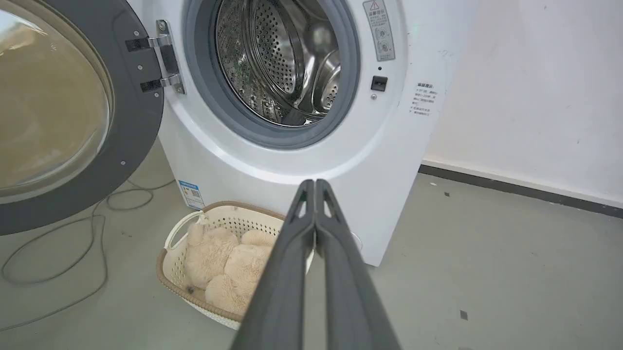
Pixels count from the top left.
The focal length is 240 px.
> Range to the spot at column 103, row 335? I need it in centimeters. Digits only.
49.0
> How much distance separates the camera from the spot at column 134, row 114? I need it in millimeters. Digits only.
447
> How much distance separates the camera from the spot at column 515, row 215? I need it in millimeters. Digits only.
813
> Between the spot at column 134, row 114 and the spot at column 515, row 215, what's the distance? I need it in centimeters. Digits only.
114.8
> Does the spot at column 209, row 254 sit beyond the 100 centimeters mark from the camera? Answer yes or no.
no
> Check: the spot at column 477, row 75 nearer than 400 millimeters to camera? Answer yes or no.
no
